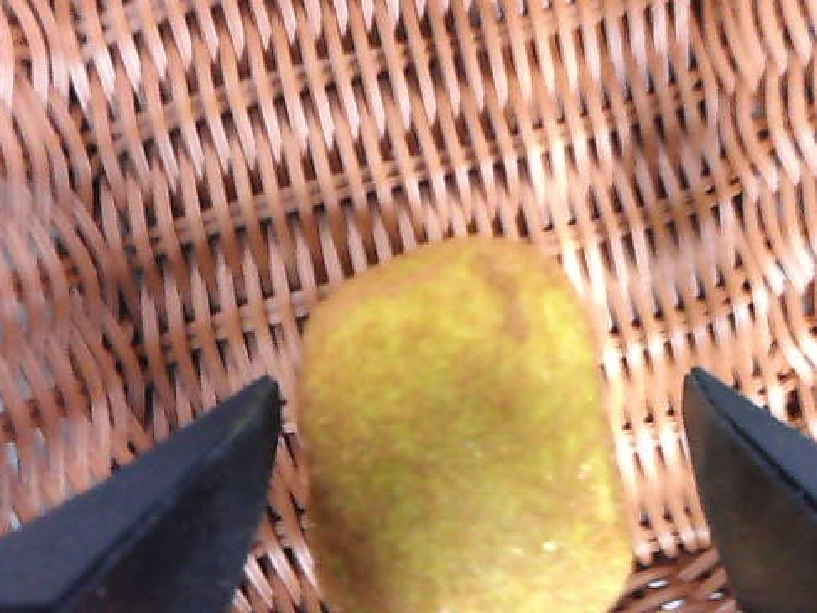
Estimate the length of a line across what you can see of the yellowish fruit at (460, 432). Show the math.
Physical size: about 4.7 cm
Opposite edges: (304, 448), (608, 417)
Size in pixels = sqrt((608 - 304)^2 + (448 - 417)^2) = 306 px
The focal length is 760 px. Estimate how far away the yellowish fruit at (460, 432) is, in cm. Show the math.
Distance from the camera = focal length * physical size / size in pixels = 760 * 4.7 / 306 = 11.7 cm
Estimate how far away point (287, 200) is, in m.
0.16
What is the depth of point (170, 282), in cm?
15.6
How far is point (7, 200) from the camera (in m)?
0.14
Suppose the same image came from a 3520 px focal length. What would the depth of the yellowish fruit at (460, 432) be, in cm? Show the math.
Distance from the camera = focal length * physical size / size in pixels = 3520 * 4.7 / 306 = 54.1 cm
